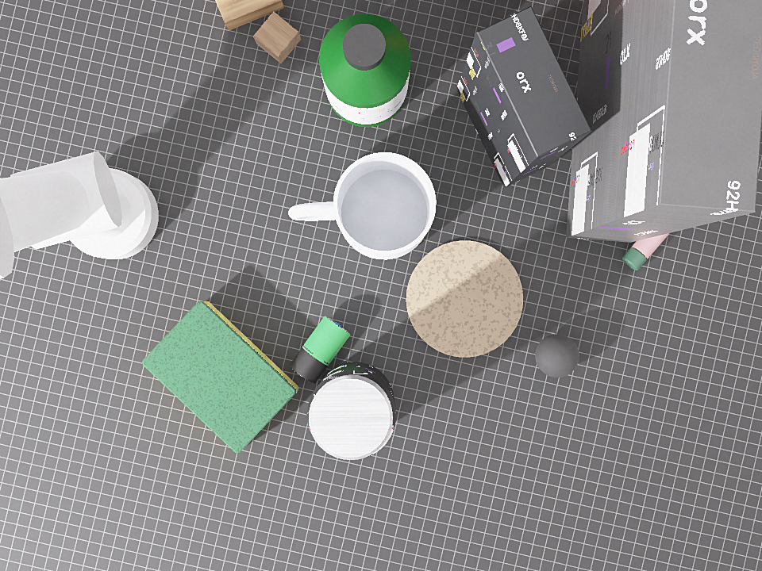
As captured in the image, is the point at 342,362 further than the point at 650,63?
Yes

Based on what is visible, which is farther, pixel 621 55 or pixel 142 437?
pixel 142 437

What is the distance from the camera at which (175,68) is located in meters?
0.873

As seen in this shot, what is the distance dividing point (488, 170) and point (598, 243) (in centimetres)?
10.9

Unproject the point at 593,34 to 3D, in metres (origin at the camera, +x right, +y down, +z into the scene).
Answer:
(0.165, -0.195, 0.816)

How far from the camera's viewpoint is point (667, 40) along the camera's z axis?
587 mm

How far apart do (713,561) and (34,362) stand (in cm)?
58.2

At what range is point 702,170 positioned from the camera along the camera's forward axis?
57.9 centimetres

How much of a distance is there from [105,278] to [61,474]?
16.5 cm

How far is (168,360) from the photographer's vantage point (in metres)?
0.836

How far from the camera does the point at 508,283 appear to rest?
2.841 ft

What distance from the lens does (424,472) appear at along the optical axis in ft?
2.846

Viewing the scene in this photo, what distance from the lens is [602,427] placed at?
2.848 ft

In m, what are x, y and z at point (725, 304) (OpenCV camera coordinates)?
(0.285, 0.016, 0.870)

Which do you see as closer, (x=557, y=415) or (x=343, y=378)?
(x=343, y=378)

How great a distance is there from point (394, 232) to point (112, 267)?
234mm

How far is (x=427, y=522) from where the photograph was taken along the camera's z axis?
2.843 ft
